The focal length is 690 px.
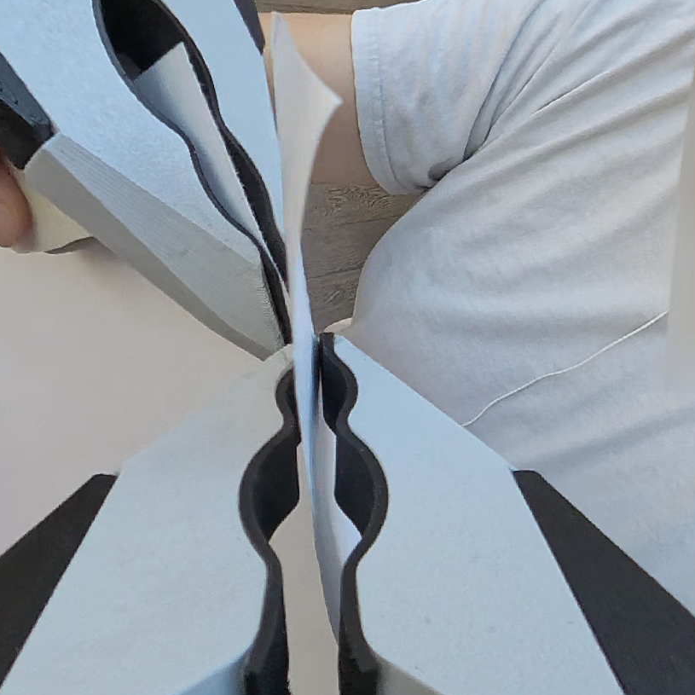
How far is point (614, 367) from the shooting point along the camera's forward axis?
0.370 m

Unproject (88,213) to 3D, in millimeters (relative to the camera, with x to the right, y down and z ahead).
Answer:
(-48, -24, 129)

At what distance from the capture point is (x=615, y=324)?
14.60 inches

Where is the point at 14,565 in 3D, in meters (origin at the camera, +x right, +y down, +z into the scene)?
(-0.040, 0.026, 0.079)

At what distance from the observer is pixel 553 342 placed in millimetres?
384

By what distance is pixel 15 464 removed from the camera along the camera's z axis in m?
0.189

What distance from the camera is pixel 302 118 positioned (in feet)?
0.490

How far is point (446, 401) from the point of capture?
41.0cm

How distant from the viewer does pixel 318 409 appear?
132 mm

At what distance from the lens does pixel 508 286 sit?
39.8 centimetres

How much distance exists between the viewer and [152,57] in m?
0.148

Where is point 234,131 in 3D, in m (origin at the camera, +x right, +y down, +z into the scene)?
(-0.023, -0.043, 0.144)
